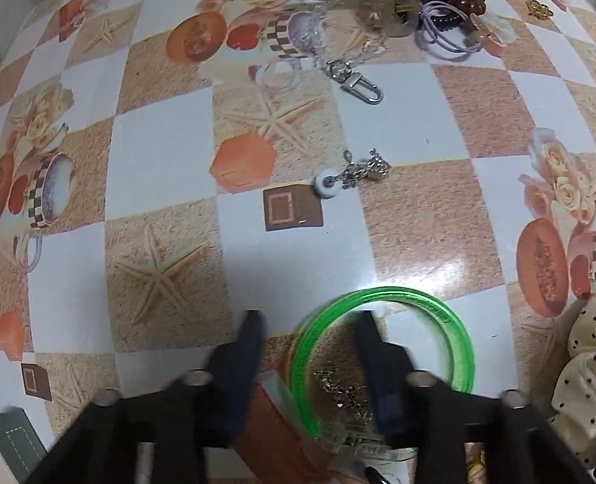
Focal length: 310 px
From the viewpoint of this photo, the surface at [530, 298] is 12.5 cm away.
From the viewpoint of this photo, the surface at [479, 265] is 12.9 cm away.
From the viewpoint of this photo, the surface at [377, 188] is 13.8 cm away.
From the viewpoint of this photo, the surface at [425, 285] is 12.9 cm away.
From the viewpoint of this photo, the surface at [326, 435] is 11.7 cm away.
